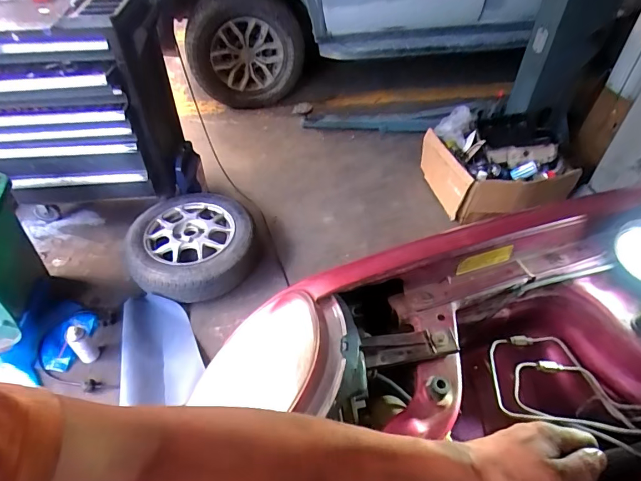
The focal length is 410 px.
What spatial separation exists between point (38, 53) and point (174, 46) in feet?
2.818

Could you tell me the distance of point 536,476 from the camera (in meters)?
0.311

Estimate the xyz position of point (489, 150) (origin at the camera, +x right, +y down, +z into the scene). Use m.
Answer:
(0.790, -0.420, 1.939)

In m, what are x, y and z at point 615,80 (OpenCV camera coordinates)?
(1.185, -0.641, 1.668)

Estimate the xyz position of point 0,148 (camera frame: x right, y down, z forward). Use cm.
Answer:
(-119.4, -34.5, 152.0)

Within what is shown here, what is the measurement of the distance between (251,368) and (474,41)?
2670 millimetres

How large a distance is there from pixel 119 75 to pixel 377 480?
5.028 ft

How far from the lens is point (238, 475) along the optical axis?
28.2 centimetres

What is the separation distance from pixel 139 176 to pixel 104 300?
0.515 m

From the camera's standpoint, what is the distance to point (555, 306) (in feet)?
1.844

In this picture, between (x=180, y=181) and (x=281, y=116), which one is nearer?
(x=180, y=181)

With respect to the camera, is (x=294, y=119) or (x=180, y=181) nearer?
(x=180, y=181)

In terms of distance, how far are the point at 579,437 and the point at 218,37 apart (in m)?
2.331

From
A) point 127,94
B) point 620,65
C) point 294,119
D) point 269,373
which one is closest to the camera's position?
point 269,373

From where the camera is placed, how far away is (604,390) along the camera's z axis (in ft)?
1.728

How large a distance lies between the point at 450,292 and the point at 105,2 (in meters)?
1.487

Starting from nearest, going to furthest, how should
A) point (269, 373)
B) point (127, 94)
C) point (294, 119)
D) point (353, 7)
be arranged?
point (269, 373) → point (127, 94) → point (353, 7) → point (294, 119)

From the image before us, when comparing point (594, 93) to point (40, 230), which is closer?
point (40, 230)

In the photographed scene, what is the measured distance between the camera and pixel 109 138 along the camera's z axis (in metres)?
1.529

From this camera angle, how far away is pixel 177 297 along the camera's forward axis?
1.593m

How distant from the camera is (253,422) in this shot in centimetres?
30.7

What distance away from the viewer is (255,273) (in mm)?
1687

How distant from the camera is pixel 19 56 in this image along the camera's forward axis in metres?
1.379
